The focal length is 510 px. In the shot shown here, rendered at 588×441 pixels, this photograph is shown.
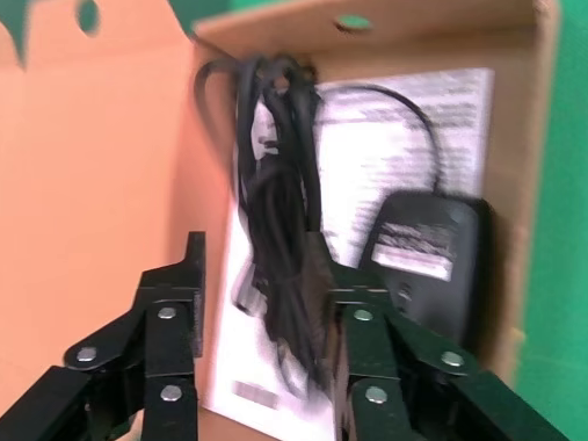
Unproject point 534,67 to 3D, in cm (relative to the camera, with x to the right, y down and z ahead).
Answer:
(9.6, -6.2, 22.1)

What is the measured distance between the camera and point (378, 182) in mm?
252

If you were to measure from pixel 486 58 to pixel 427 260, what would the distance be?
9.5cm

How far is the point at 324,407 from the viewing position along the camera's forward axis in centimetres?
25.8

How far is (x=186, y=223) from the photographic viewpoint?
0.28 m

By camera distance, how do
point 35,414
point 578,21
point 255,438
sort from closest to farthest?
point 35,414, point 578,21, point 255,438

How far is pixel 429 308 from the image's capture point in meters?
0.20

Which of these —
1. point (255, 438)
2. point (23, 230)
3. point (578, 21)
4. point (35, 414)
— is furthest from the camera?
point (23, 230)

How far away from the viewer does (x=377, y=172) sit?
0.25 meters

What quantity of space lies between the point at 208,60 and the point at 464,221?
160 mm

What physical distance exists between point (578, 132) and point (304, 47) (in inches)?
5.08

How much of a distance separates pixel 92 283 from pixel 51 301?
4.8cm

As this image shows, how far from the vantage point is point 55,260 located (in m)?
0.33

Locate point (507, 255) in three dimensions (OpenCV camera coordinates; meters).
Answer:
(0.086, 0.015, 0.219)

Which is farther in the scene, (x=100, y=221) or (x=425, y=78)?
(x=100, y=221)

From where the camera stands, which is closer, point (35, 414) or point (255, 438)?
point (35, 414)

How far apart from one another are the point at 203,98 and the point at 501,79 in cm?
14.3

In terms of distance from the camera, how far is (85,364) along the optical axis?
3.88 inches

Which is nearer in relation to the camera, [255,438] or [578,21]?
[578,21]

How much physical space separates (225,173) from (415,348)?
0.20m

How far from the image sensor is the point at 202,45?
27.0 cm

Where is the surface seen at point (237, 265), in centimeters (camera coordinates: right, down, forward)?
(-3.4, 2.6, 29.1)

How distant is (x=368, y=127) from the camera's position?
25.7 centimetres
